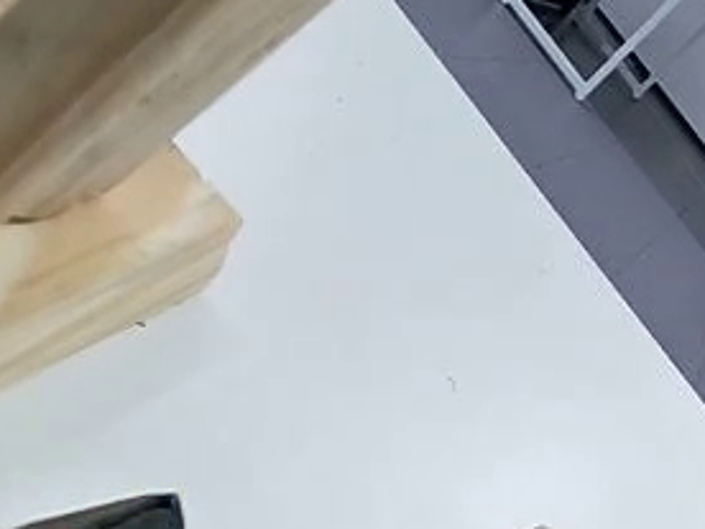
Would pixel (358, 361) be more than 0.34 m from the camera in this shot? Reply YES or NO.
NO.
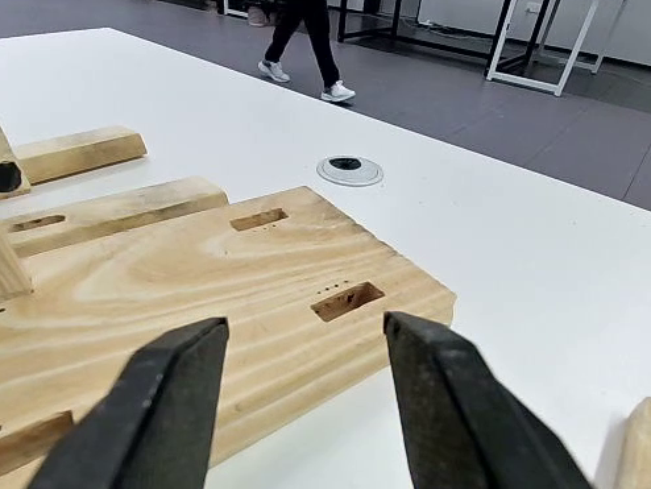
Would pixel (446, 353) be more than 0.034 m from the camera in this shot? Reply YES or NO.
YES.
